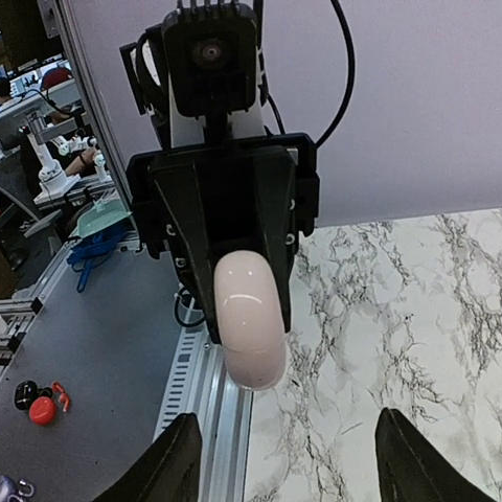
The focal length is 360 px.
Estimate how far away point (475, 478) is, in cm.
29.4
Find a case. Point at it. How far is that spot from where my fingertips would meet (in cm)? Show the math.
Where the fingertips would meet: at (289, 430), depth ≈ 9.4 cm
Case: at (250, 314), depth ≈ 10.3 cm
Ahead = object depth - fingertip depth = 10.3 - 9.4 = 0.9 cm
Right of the fingertips ≈ -1.1 cm
Down from the fingertips ≈ -3.3 cm
Straight-line distance = sqrt(ahead^2 + right^2 + down^2) = sqrt(0.9^2 + (-1.1)^2 + (-3.3)^2) = 3.6 cm
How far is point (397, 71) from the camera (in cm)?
57.9
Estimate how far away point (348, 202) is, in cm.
74.6
